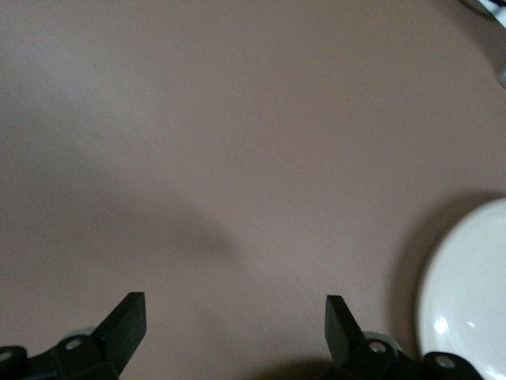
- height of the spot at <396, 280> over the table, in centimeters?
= 0.0
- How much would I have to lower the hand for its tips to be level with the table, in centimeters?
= 6.8
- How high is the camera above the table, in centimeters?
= 23.4
